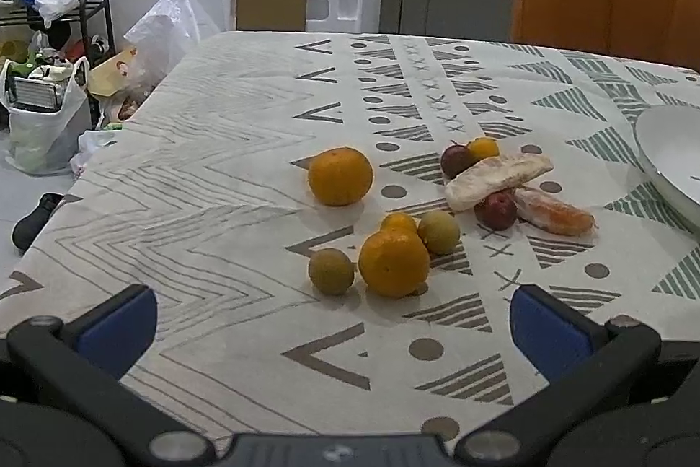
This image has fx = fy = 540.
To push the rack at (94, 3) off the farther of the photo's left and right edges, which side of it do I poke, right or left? left
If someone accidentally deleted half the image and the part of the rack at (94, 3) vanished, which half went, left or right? left
